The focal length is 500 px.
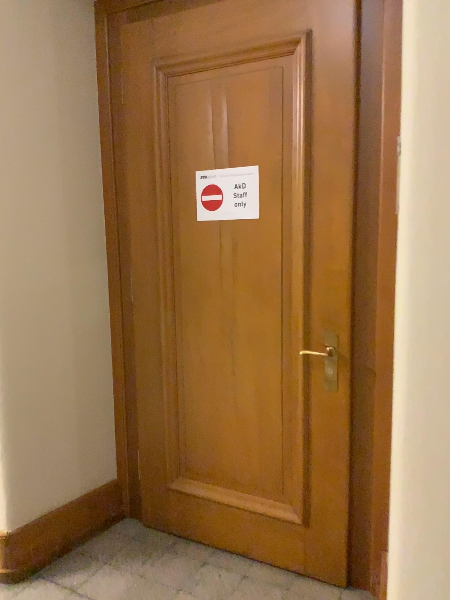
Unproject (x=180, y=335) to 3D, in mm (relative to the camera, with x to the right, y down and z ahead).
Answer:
(-201, 193, 2293)

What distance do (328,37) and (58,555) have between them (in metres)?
2.47

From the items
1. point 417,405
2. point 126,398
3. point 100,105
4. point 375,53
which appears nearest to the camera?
point 417,405

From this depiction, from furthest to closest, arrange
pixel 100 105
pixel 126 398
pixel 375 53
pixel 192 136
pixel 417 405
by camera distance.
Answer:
pixel 126 398 → pixel 100 105 → pixel 192 136 → pixel 375 53 → pixel 417 405

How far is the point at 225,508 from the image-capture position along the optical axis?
229 centimetres

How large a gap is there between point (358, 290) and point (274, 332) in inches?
15.2

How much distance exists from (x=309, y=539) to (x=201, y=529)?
0.54 metres

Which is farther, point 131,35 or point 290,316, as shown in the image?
point 131,35

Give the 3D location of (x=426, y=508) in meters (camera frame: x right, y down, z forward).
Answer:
(0.53, 0.56, 1.30)

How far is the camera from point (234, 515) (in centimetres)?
227

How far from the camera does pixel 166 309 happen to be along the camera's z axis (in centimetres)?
229

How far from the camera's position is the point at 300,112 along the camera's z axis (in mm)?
1892

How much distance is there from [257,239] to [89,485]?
1489 millimetres

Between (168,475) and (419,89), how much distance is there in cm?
199

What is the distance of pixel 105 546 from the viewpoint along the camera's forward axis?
236cm

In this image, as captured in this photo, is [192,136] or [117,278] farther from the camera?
[117,278]

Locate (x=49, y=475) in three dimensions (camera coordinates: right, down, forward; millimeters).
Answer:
(-803, 838, 2285)

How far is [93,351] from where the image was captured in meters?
2.44

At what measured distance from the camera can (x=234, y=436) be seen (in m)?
2.23

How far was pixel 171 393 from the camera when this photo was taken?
2.34m

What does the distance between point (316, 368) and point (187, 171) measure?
1.00 m

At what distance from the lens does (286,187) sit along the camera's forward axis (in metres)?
1.96

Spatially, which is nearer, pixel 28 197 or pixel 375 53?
pixel 375 53
